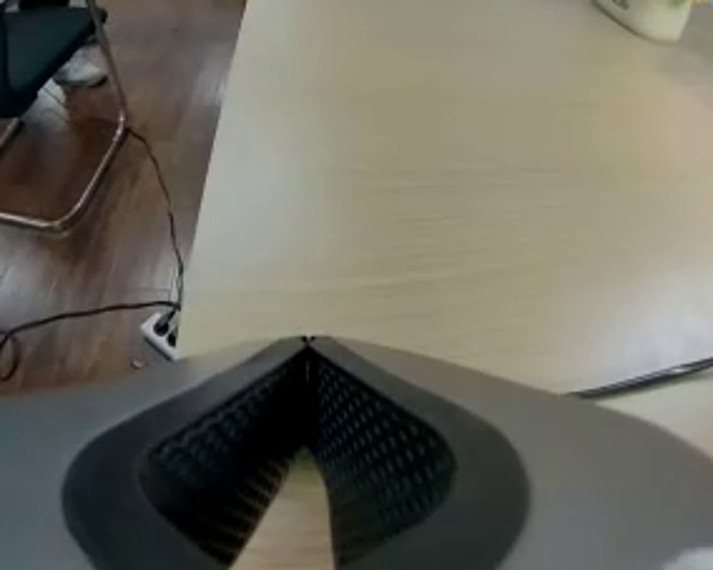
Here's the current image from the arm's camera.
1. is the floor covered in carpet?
No, it looks like wood
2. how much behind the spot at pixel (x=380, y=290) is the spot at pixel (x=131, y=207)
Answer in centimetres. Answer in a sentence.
Depth-wise, the spot at pixel (x=131, y=207) exceeds the spot at pixel (x=380, y=290) by 80.8 cm.
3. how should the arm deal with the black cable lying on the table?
Avoid snagging or pulling it
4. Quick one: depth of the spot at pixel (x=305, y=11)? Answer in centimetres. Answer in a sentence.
The spot at pixel (x=305, y=11) has a depth from the camera of 25.3 cm.
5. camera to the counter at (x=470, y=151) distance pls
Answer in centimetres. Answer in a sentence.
The camera is separated from the counter at (x=470, y=151) by 19.8 cm.
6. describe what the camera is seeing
A gripper with dark textured fingers is over a light wood-grain table, with a chair, cables and a power strip on the dark wood floor to the left.
